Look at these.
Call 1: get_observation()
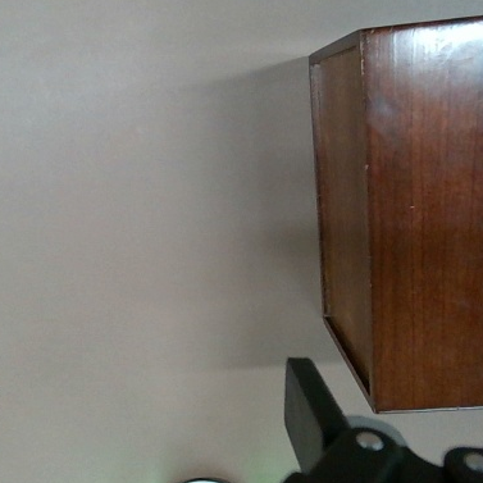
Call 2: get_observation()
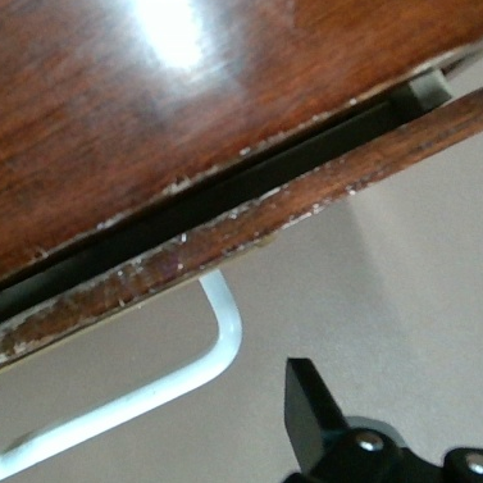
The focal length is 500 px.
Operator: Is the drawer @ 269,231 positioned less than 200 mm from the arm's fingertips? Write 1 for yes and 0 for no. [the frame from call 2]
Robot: 1
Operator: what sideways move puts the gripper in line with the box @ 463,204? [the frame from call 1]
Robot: It's 257 mm to the right.
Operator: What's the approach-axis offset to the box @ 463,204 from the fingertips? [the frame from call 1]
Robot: I'd say 257 mm.
